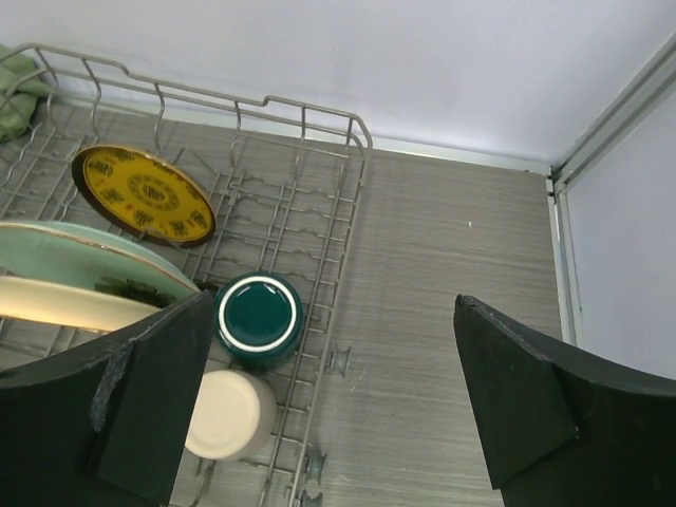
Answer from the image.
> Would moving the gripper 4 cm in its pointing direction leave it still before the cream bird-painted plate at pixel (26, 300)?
Yes.
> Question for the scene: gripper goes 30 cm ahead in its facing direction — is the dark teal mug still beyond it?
No.
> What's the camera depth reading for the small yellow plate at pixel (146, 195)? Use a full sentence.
From the viewpoint of this photo, the small yellow plate at pixel (146, 195) is 44.6 cm away.
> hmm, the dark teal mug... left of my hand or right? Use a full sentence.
With respect to the fingers, the dark teal mug is located on the left.
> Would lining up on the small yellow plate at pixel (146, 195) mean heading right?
No.
